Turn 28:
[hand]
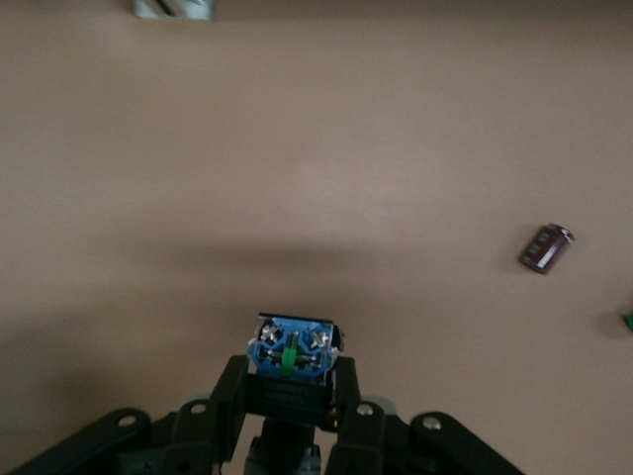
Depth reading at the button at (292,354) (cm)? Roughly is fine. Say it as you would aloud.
fifteen centimetres
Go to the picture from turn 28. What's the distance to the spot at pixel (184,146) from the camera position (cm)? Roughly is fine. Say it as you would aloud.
forty-four centimetres
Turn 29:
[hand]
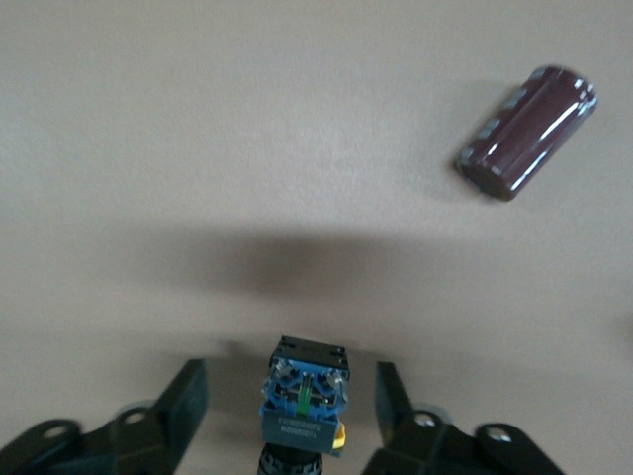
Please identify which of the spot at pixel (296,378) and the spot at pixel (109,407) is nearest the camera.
the spot at pixel (296,378)
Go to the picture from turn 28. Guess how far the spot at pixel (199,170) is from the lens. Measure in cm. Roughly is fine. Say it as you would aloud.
forty-four centimetres
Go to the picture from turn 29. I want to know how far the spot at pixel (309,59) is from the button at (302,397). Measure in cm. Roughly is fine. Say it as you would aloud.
fifteen centimetres
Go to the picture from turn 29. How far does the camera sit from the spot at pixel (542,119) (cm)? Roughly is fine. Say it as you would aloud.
fifteen centimetres
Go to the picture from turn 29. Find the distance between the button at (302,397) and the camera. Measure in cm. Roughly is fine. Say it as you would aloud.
sixteen centimetres
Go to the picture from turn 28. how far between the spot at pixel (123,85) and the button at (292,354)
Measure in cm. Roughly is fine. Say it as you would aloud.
forty-two centimetres
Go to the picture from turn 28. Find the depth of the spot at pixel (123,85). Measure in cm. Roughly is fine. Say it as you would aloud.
forty-four centimetres
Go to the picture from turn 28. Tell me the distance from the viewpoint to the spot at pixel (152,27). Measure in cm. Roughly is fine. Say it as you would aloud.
forty-three centimetres
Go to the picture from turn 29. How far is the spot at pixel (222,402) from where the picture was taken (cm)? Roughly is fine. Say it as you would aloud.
nineteen centimetres
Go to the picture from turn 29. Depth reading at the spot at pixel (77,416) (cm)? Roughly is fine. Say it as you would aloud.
nineteen centimetres
